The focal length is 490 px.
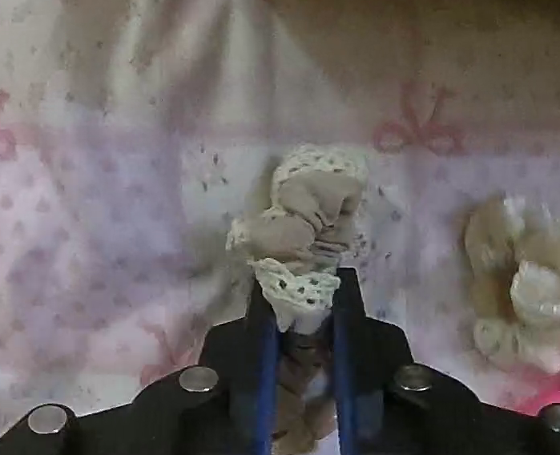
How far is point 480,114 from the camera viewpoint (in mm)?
124

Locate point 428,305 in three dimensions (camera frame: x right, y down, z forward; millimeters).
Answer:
(38, 21, 125)

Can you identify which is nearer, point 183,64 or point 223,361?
point 223,361

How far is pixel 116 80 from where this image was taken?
0.368 feet

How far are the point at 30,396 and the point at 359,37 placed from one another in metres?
0.13

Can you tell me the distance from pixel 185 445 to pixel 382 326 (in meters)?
0.04

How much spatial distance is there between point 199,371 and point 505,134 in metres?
0.10

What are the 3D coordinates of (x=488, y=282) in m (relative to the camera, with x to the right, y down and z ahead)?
(0.053, 0.015, 0.120)

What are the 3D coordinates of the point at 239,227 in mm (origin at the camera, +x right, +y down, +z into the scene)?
(-9, 0, 113)

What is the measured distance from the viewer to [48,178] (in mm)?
114

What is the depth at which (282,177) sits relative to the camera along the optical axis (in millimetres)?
113

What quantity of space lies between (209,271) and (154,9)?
0.07m

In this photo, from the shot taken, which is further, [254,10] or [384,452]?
[254,10]

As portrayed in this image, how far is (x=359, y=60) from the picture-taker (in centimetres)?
12.0

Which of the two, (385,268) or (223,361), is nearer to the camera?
(223,361)

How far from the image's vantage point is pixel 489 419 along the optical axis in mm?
73

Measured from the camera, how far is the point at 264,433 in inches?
2.93

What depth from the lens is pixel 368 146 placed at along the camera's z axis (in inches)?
4.79

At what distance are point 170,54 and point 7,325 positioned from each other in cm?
8.3

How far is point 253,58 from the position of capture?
11.7cm
